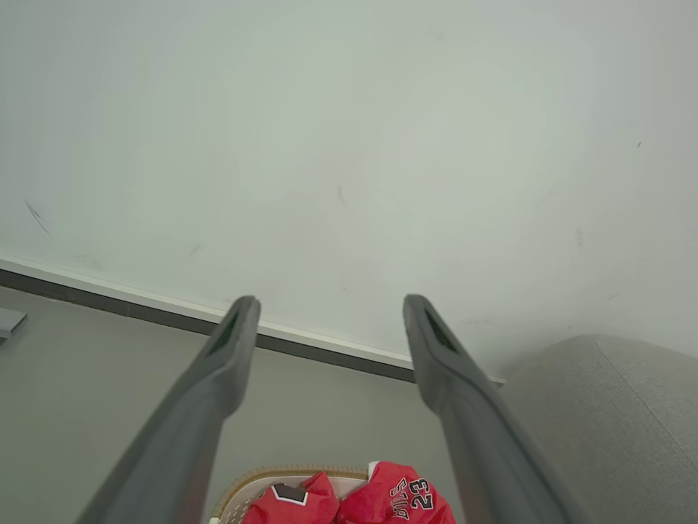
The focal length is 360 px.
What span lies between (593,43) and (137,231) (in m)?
0.74

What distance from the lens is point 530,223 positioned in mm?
634

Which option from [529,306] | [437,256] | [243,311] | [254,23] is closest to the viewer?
[243,311]

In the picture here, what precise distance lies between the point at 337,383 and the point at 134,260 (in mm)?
469

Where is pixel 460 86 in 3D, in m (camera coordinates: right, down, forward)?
(0.155, -0.245, 0.513)

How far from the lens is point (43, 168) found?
523 mm

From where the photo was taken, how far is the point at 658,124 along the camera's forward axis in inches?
22.01

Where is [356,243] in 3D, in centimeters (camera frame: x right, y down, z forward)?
(1.3, -3.2, 63.2)

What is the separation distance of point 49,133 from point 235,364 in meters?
0.63

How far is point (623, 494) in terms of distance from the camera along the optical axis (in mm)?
443

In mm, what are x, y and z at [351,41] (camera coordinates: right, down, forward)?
(3, -289, 474)

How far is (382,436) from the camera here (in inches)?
26.90

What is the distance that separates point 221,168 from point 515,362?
73.9 cm

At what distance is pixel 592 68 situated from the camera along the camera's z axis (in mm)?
513

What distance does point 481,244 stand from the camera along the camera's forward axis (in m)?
0.65

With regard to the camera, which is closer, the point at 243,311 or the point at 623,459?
the point at 243,311

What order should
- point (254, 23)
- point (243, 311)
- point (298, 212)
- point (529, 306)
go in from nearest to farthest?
point (243, 311)
point (254, 23)
point (298, 212)
point (529, 306)

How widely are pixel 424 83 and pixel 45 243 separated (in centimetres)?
68.7

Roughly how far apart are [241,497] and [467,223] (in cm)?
52.4

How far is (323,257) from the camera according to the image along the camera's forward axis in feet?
2.11

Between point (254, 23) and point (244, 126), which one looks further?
point (244, 126)

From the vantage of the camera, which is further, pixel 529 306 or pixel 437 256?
pixel 529 306

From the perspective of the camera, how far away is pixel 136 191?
21.83 inches
